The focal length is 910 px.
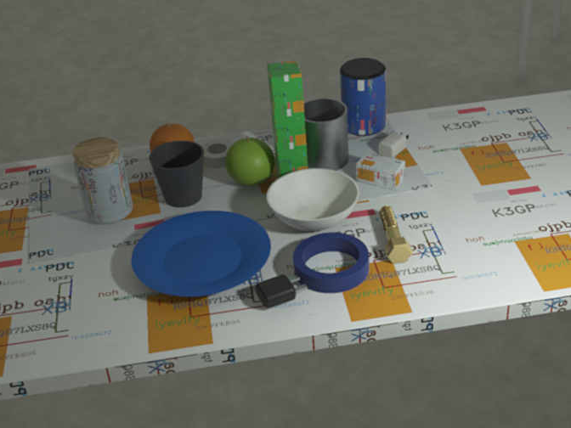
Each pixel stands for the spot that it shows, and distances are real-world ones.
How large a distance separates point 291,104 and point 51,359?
0.478 metres

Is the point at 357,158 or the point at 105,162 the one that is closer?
the point at 105,162

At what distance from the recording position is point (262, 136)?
1513 millimetres

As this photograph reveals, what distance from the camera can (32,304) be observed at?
1.201 m

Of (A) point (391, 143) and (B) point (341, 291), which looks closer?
(B) point (341, 291)

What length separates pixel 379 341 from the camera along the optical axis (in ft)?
7.007

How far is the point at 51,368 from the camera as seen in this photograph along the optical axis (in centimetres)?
110.0

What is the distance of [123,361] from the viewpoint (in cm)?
110.2

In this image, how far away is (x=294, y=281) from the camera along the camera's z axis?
1.185 meters

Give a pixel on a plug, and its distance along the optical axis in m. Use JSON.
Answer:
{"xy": [392, 144], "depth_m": 1.416}

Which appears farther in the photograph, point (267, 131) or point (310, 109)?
point (267, 131)

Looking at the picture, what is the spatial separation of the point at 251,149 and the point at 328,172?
120mm

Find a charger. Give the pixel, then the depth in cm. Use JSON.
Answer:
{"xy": [278, 290], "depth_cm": 115.2}

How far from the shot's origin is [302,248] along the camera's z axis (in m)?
1.219

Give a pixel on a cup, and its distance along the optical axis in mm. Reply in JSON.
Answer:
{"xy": [180, 180], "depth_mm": 1320}

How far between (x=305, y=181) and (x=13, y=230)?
0.434m

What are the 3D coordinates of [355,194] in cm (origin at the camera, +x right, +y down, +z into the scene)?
(10.0, -2.7, 129.1)

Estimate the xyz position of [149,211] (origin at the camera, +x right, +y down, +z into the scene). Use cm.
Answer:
(-20.1, -0.3, 135.4)

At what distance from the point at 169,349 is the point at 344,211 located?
12.24 inches

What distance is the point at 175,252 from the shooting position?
4.140 feet
